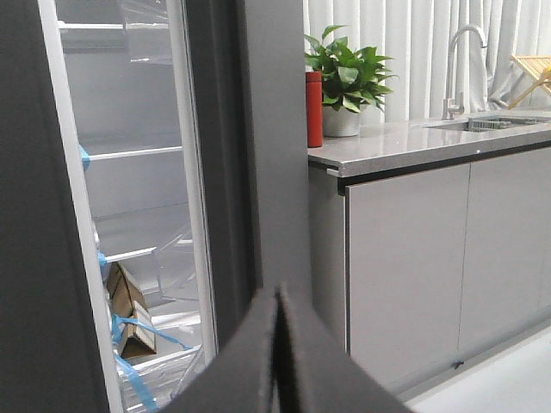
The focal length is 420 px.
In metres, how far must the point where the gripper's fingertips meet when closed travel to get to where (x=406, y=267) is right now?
1.325

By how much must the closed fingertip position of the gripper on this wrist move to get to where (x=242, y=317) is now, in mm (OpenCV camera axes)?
(-55, 147, 515)

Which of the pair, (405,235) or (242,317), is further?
(405,235)

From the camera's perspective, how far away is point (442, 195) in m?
1.378

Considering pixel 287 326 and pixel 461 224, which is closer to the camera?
pixel 287 326

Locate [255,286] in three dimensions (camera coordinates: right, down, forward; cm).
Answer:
(-3.6, 13.5, 64.2)

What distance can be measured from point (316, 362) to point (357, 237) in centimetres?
117.7

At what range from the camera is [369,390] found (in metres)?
0.068

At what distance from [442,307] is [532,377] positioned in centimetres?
39.3

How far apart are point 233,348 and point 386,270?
129.5 cm

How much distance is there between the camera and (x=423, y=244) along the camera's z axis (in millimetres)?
1378

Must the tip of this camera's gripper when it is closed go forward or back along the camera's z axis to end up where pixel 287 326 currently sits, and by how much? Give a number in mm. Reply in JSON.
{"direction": "back", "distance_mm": 27}

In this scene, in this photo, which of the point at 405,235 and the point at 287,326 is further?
the point at 405,235

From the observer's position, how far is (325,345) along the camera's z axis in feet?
0.270

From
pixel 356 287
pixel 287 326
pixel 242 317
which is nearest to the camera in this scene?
pixel 287 326

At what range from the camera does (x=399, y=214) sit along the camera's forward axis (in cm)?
130.0

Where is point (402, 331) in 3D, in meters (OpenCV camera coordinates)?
(0.413, 0.448, 1.417)

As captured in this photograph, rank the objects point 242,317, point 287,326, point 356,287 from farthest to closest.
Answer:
point 356,287 → point 242,317 → point 287,326

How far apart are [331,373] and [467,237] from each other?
1.556 metres

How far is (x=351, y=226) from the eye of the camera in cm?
121.0

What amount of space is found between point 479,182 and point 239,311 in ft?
3.705

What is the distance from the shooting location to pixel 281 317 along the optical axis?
9.4cm

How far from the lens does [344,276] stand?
3.959 feet

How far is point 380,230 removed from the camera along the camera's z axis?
50.09 inches

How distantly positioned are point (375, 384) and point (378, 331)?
4.515 feet

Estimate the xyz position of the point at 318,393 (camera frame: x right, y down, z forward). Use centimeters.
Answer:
(0.6, 3.1, 6.6)
